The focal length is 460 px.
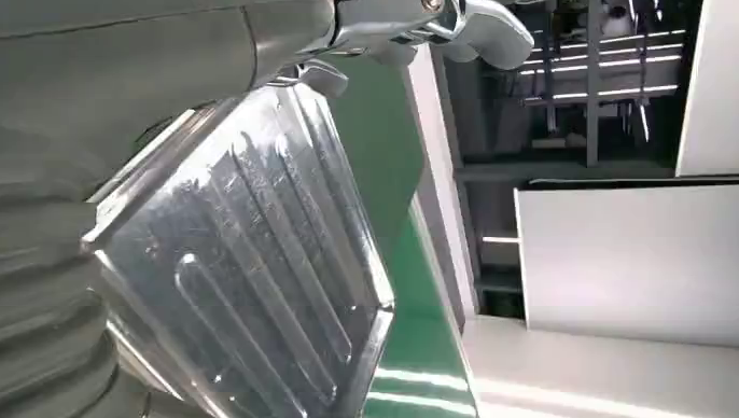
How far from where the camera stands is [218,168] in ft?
0.812

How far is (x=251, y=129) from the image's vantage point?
0.902 ft

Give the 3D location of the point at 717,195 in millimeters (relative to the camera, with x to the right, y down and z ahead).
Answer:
(1555, -61, 2098)

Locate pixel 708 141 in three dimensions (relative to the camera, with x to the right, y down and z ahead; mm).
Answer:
(1471, -293, 2037)

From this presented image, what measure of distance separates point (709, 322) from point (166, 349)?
111.80 inches

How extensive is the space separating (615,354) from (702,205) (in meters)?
0.918

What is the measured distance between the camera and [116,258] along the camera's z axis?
7.47 inches

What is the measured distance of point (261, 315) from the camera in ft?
0.942

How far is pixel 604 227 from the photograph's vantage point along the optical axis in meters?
2.354

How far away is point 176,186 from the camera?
8.65 inches

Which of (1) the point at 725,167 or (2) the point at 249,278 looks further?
(1) the point at 725,167

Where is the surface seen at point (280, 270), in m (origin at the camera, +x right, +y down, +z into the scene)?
(-0.059, 0.041, 0.306)

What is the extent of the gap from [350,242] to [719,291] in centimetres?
255.7

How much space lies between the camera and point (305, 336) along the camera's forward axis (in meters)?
0.334

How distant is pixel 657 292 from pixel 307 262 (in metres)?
2.577

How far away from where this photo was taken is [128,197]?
195 millimetres

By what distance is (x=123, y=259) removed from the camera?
19.2 centimetres

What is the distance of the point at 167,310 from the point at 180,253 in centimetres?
2.8

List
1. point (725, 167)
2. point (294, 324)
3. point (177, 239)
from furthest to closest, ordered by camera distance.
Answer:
point (725, 167) → point (294, 324) → point (177, 239)

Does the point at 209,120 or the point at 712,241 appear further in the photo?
the point at 712,241

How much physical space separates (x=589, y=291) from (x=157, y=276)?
2689 millimetres

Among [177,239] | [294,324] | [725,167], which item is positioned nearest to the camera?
[177,239]

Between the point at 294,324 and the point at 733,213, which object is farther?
the point at 733,213
